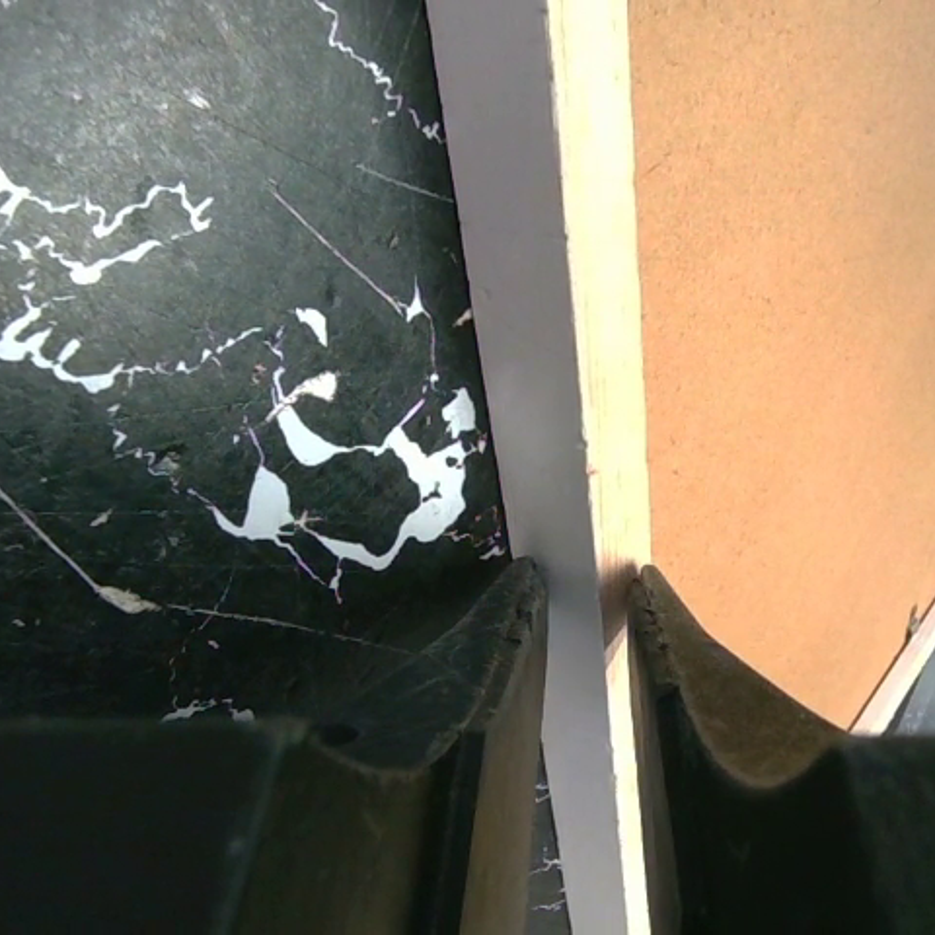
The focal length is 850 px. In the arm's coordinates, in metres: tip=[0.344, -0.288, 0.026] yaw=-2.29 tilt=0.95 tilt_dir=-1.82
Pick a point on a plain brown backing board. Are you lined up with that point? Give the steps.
Plain brown backing board: at (850, 121)
Where the gripper would land if lowered straight down: (534, 553)
Error right in the picture ~ 0.101 m
Error up in the picture ~ 0.067 m
Picture right, in the arm's axes = (cos(yaw), sin(yaw)) = (cos(-2.29), sin(-2.29)) = (-0.659, -0.752)
Picture up, in the arm's axes = (-sin(yaw), cos(yaw)) = (0.752, -0.659)
Move = error right * picture right + error up * picture up = 0.101 * (-0.659, -0.752) + 0.067 * (0.752, -0.659) = (-0.016, -0.120) m
Target = tip + move = (0.344, -0.288) + (-0.016, -0.120) = (0.328, -0.408) m
Distance to move = sqrt((-0.016)**2 + (-0.120)**2) = 0.121 m
Lined up (within 0.02 m)? 0.121 >= 0.02, so no
